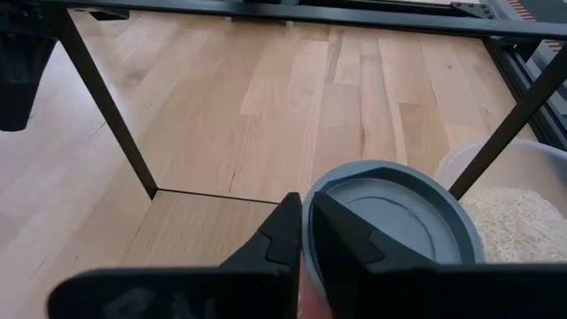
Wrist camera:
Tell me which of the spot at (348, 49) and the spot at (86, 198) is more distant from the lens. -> The spot at (348, 49)
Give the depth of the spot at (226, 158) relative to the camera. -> Around 28.7 cm
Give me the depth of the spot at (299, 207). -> Around 8.8 cm
